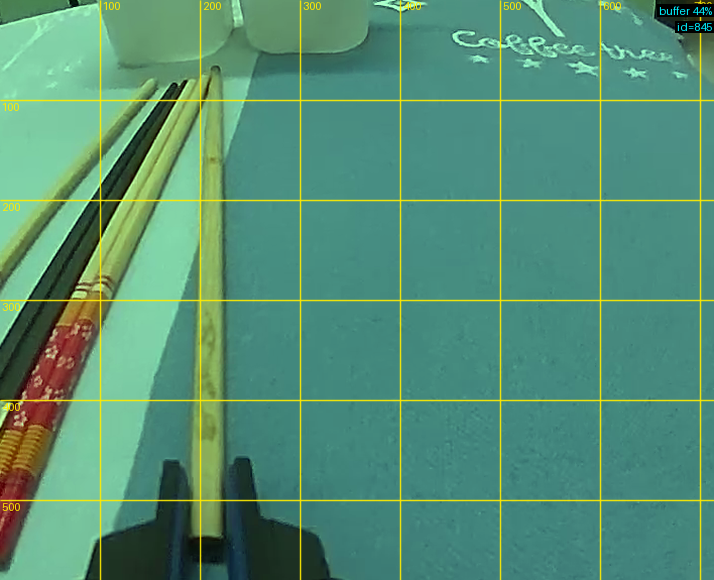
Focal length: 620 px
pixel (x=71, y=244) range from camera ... 7.1 inches
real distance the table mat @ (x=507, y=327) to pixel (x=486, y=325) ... 0.2 inches
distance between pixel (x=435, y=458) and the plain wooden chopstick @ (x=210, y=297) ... 2.9 inches
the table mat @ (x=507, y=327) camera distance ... 6.2 inches
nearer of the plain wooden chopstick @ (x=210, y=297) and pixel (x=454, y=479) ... pixel (x=454, y=479)
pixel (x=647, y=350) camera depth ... 5.9 inches
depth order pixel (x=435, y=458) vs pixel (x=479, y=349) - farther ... pixel (x=479, y=349)
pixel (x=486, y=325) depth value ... 6.2 inches
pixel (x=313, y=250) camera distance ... 7.1 inches
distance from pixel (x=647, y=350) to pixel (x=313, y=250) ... 3.9 inches
